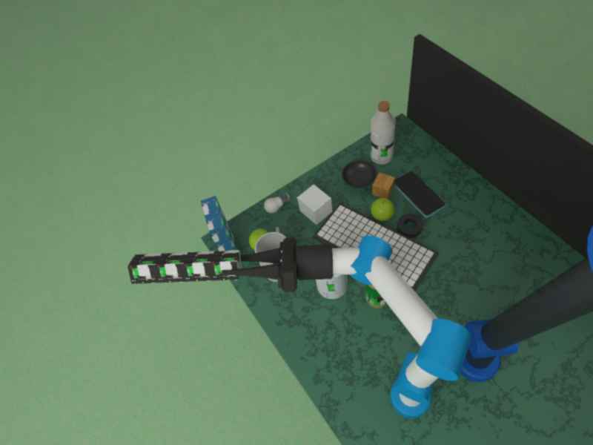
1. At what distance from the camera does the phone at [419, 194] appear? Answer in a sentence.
The phone at [419, 194] has a depth from the camera of 130 cm.
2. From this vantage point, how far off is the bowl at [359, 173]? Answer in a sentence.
The distance between the camera and the bowl at [359, 173] comes out to 137 cm.
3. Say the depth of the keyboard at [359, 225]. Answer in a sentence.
The z-distance from the camera to the keyboard at [359, 225] is 126 cm.
